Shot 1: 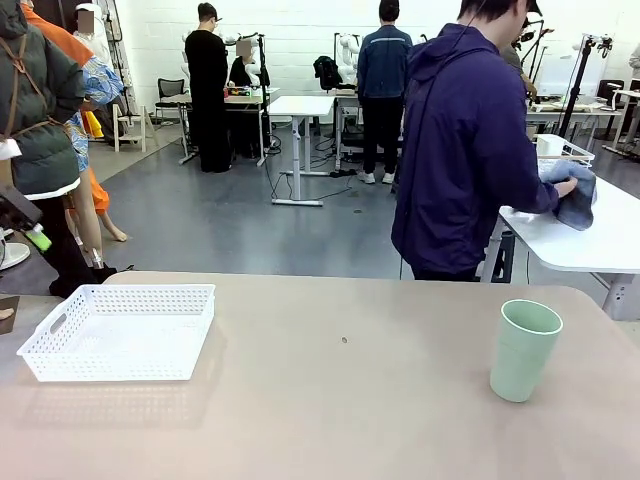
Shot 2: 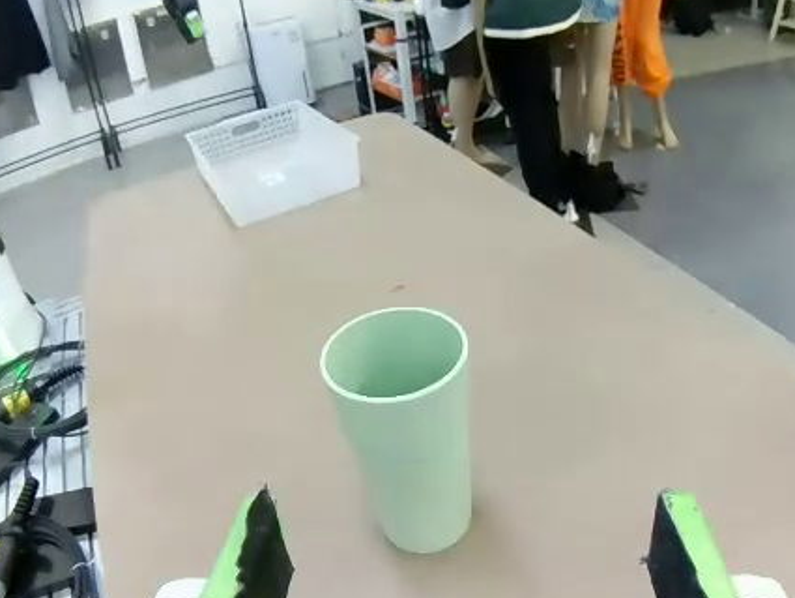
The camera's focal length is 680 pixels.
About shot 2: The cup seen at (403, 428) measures 7 centimetres across.
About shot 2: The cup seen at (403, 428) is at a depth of 37 centimetres.
